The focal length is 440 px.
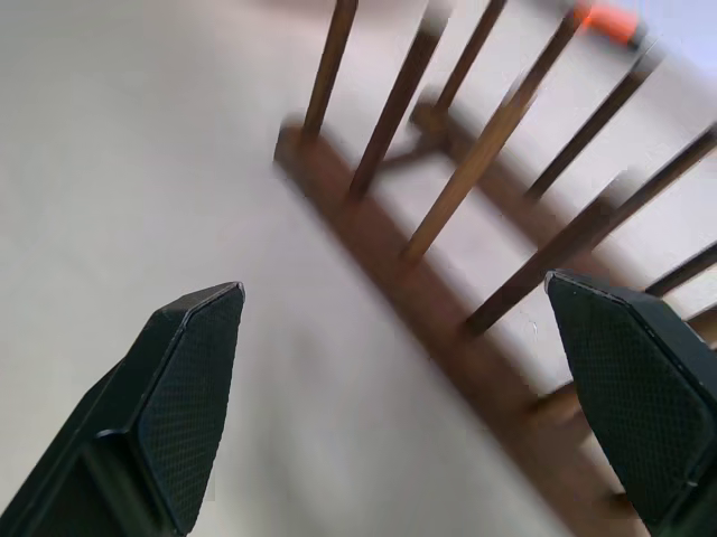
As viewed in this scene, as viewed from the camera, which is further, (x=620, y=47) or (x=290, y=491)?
(x=620, y=47)

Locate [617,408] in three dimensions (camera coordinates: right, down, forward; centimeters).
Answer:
(4.6, 2.5, 7.7)

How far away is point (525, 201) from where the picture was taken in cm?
24.1

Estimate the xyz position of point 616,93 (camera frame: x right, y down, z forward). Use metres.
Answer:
(0.119, -0.079, 0.198)

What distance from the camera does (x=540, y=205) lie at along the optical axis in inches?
9.53

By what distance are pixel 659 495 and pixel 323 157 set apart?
17.0 centimetres

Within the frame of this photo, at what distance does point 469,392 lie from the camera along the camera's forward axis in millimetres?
165

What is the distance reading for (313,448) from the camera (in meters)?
0.14

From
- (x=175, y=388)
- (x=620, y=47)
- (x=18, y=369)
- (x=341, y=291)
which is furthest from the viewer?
(x=620, y=47)

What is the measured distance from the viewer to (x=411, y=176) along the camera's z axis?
0.778 feet

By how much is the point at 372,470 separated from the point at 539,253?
0.284 ft

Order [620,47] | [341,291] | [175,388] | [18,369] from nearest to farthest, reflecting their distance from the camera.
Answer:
[175,388], [18,369], [341,291], [620,47]

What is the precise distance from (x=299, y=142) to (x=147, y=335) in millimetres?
148

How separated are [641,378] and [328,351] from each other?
108mm

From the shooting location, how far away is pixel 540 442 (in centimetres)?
15.1

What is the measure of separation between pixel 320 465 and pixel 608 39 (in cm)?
52.4

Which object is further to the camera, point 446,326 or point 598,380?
point 446,326

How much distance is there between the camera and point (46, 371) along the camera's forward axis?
5.16 inches

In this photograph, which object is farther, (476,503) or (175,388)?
(476,503)

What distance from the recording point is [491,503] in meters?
0.15

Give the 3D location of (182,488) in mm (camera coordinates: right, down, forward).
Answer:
(-26, 34, 67)

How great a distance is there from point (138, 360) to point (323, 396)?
9.3cm

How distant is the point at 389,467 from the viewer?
0.472ft
